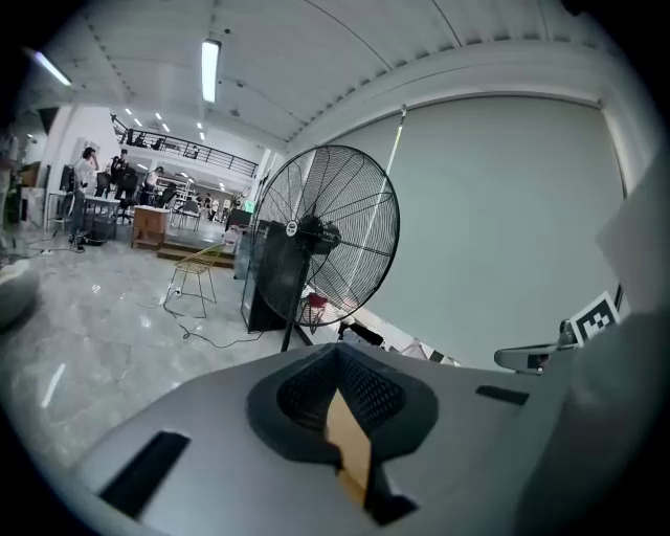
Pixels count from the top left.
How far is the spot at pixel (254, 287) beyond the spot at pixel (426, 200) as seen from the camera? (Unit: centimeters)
34.4

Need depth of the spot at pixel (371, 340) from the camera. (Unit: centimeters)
99.3

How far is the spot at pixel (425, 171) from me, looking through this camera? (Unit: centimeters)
95.6

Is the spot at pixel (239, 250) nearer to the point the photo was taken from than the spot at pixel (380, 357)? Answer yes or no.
No

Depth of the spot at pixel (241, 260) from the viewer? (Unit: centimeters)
234.1

